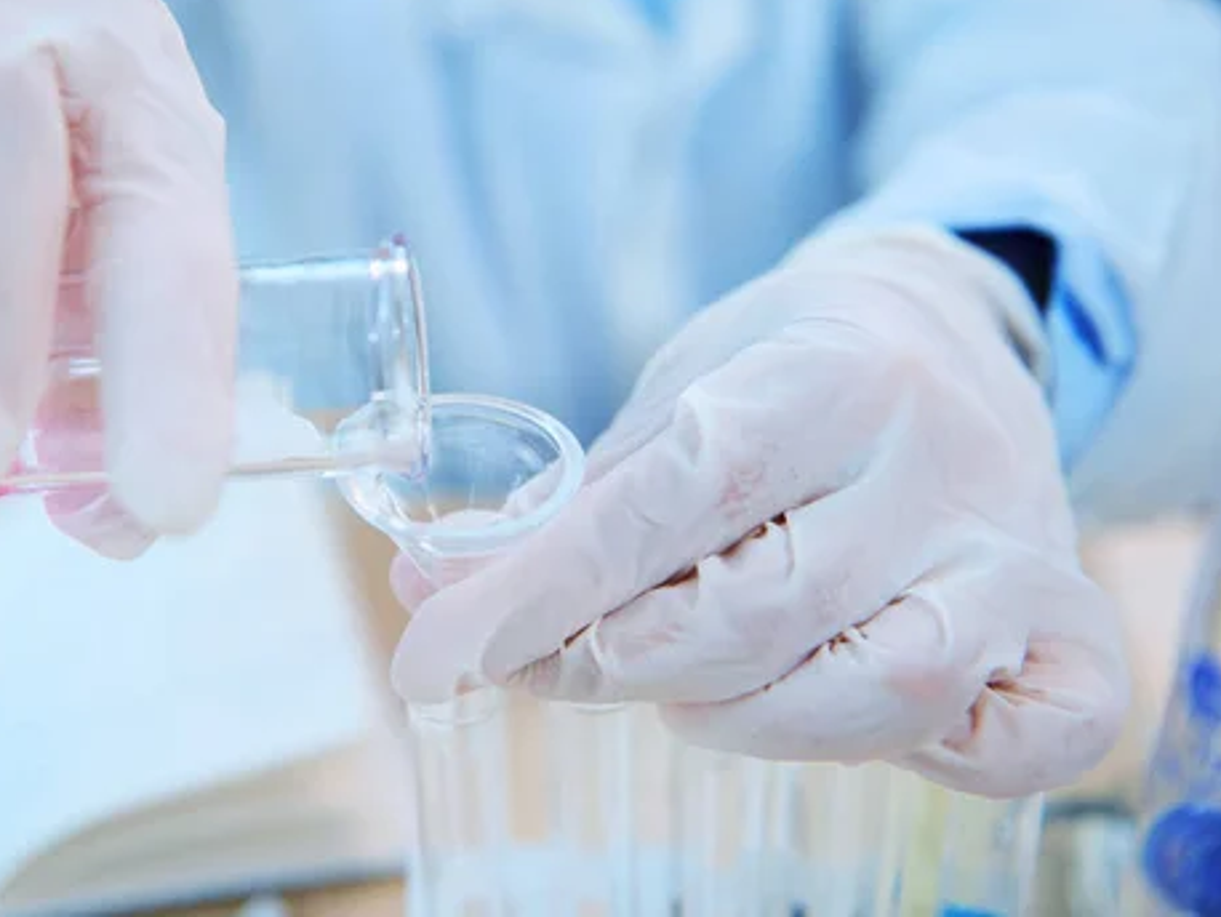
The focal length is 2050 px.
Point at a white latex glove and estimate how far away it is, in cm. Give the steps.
Position in the image: (819, 539)
Endpoints: (409, 603), (1065, 497)
Size in pixels = √((1065 − 409)² + (603 − 497)²) = 665 px
Actual size ≈ 11.4 cm
Distance from the camera = focal length × actual size / size in pixels = 2050 × 11.4 / 665 = 35.1 cm
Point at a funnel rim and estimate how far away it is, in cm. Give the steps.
Position in the image: (510, 523)
Endpoints: (382, 531), (574, 435)
Size in pixels = √((574 − 382)² + (531 − 435)²) = 215 px
Actual size ≈ 3.6 cm
Distance from the camera = focal length × actual size / size in pixels = 2050 × 3.6 / 215 = 34.3 cm
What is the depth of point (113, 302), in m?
0.310
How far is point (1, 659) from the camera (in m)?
0.476
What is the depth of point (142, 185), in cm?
32.0
